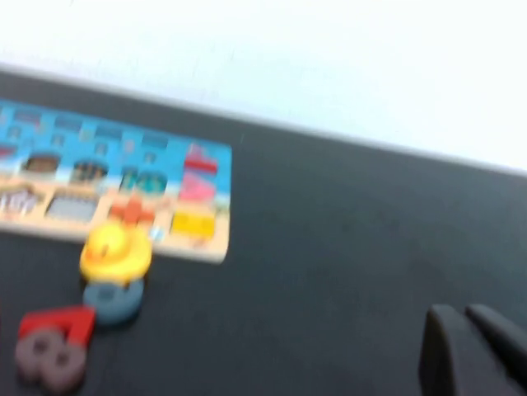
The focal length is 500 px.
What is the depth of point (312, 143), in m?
0.59
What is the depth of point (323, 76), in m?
0.59
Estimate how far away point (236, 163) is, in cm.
51.4
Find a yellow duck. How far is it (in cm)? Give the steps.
Position in the image: (116, 256)
Endpoints: (82, 250), (150, 256)
Apparent size = √((150 − 82)² + (256 − 250)²) = 68 px
Real size ≈ 4.5 cm
Depth = focal length × real size ÷ apparent size = 500 × 4.5 ÷ 68 = 33.1 cm
